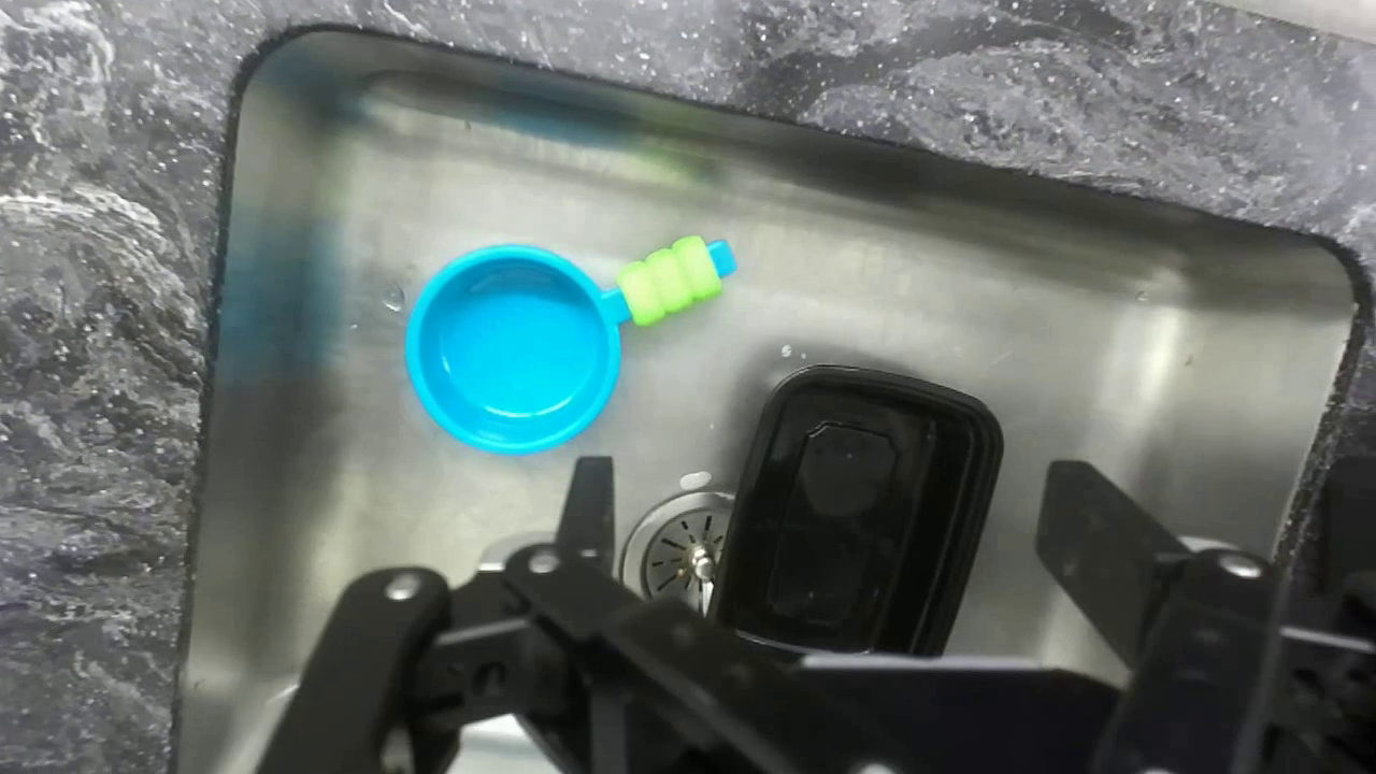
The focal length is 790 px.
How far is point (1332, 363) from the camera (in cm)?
39.6
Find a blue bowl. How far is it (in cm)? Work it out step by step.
Pixel: (513, 340)
Edges: (410, 320), (616, 378)
Size in pixels = √((616 − 410)² + (378 − 320)²) = 214 px
True size ≈ 11.7 cm
Depth = focal length × true size ÷ size in pixels = 790 × 11.7 ÷ 214 = 43.2 cm
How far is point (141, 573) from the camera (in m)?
0.343
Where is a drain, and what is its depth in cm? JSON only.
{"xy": [671, 557], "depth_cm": 52.5}
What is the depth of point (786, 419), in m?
0.511
